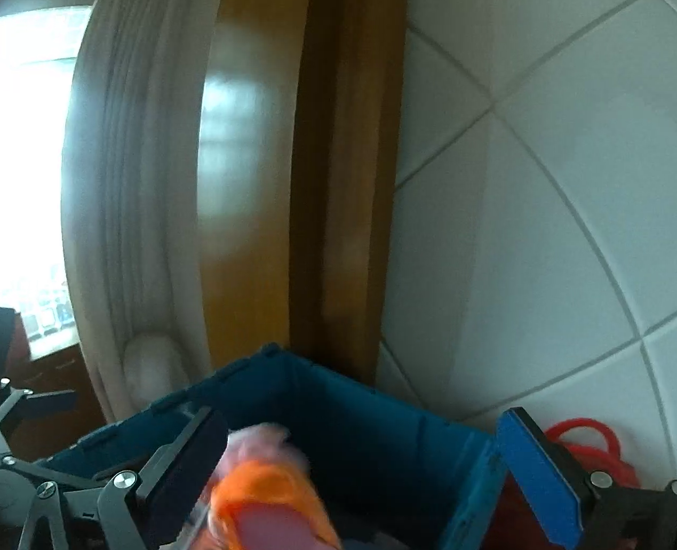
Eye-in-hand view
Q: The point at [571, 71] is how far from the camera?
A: ~32.4 cm
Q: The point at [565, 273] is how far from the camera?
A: ~39.4 cm
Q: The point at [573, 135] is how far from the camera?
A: ~34.9 cm
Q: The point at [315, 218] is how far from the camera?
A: ~51.2 cm
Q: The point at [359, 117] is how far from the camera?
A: ~44.7 cm
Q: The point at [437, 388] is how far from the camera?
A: ~56.0 cm
